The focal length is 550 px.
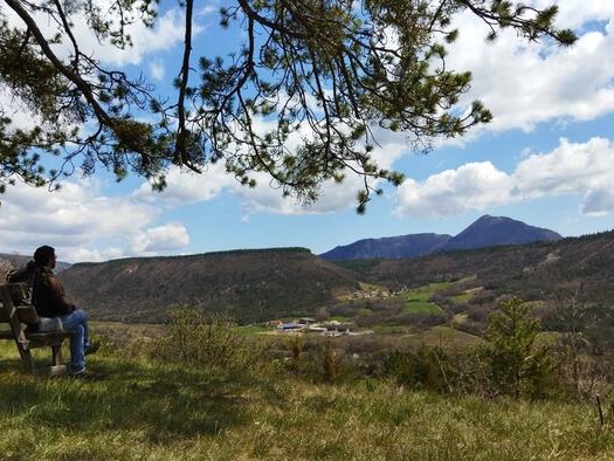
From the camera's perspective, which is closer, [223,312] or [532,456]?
[532,456]

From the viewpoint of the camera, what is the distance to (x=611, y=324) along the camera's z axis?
254ft

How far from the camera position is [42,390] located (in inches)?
197

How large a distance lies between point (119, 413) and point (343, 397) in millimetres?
2475

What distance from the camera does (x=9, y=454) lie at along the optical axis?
135 inches

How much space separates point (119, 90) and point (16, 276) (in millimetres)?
3600

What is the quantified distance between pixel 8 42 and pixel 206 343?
944cm

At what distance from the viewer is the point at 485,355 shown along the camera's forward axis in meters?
18.2

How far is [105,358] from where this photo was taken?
28.4ft

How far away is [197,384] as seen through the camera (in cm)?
672

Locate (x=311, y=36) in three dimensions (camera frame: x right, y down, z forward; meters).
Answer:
(0.05, -2.50, 7.14)

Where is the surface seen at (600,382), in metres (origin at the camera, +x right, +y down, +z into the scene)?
(4.19, 2.17, 8.25)

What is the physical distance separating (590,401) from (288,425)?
15.4 feet

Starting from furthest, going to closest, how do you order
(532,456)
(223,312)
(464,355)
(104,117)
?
(223,312)
(464,355)
(104,117)
(532,456)

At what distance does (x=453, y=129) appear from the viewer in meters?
7.40

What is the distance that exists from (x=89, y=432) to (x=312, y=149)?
5.72 metres

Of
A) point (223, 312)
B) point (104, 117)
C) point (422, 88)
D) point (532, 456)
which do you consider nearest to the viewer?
point (532, 456)

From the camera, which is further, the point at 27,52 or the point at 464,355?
the point at 464,355

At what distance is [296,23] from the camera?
794 centimetres

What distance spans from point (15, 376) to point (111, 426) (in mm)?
2123

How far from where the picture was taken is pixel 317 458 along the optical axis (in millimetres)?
3920

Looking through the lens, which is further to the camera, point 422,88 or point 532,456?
point 422,88

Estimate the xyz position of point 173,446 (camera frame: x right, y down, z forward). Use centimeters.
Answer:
(-96, 156, 392)
